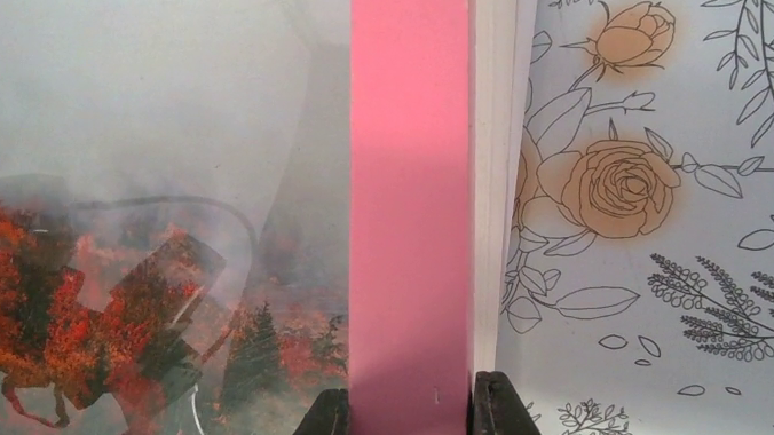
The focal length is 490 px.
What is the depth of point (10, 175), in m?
0.19
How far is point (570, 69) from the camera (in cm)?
13.2
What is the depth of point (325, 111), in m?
0.15
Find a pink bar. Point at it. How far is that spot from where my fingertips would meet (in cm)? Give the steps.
Where the fingertips would meet: pixel (388, 417), depth: about 9.5 cm
Pink bar: pixel (411, 20), depth: about 8.4 cm
Forward = object depth - fingertip depth = 8.4 - 9.5 = -1.1 cm
Right of the fingertips: about 0.4 cm
Down from the fingertips: about -7.2 cm
Distance = sqrt(forward^2 + right^2 + down^2) = sqrt((-1.1)^2 + 0.4^2 + (-7.2)^2) = 7.3 cm
